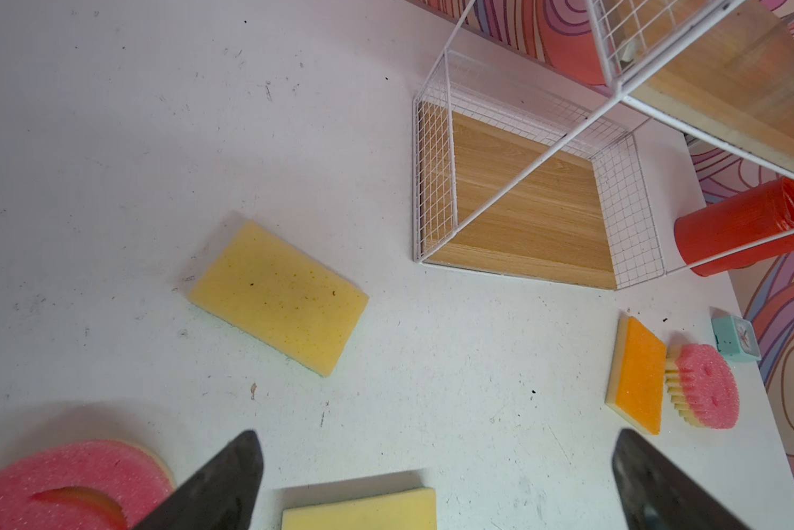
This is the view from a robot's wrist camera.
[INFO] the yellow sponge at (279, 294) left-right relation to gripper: left
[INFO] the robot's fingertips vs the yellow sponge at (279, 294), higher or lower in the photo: lower
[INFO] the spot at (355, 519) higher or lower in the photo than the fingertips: lower
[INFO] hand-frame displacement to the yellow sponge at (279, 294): 12.1 cm left, then 6.7 cm down, then 17.0 cm forward
